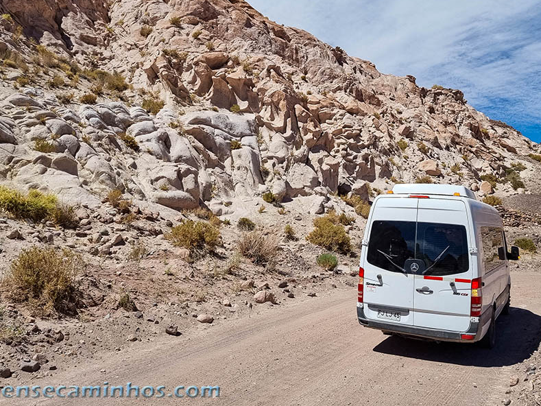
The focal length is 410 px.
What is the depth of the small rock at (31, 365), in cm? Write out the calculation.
Edges: (20, 367), (40, 365)
Real size ≈ 29.2 cm
Size in pixels = √((40 - 20)² + (367 - 365)²) = 20 px
Depth = focal length · real size / size in pixels = 410 · 29.2 / 20 = 598.6 cm
